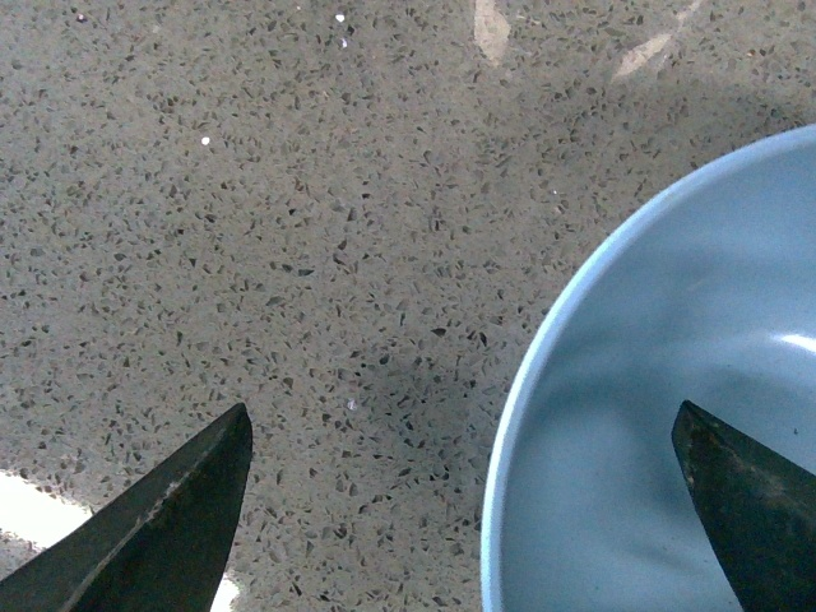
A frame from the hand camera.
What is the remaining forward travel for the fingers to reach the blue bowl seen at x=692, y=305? 23mm
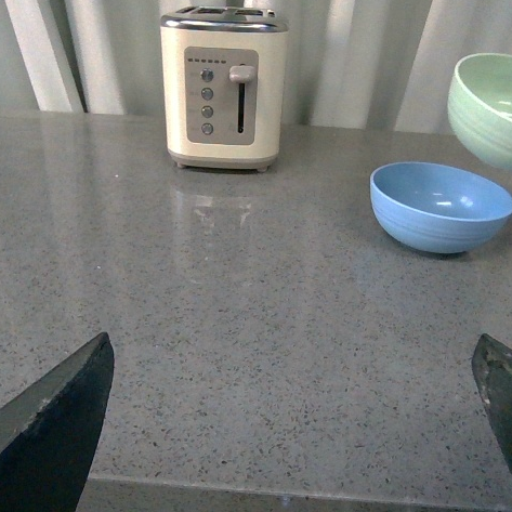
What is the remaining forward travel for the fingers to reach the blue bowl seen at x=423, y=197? 372mm
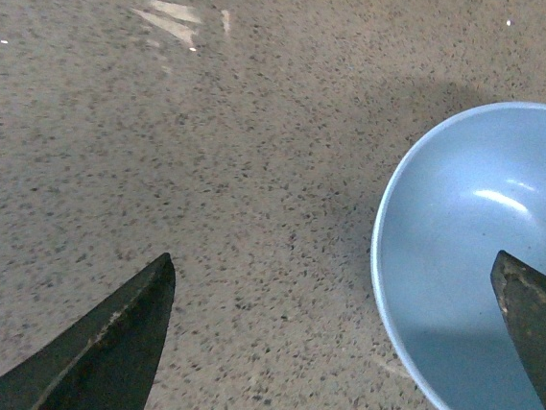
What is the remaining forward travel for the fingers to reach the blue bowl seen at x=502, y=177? 88mm
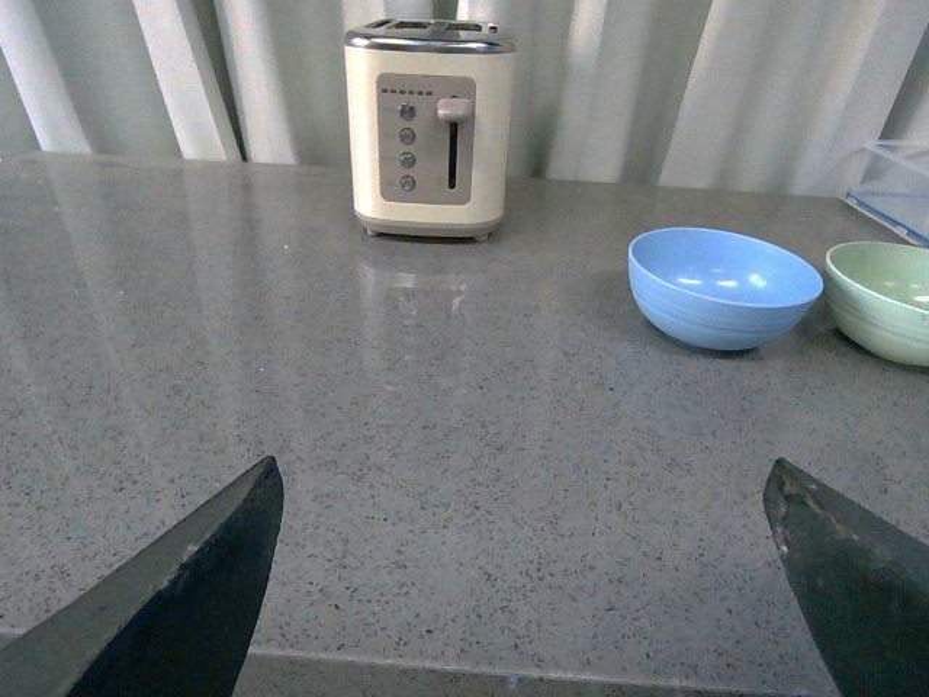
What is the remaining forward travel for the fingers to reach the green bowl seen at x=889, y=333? 269mm
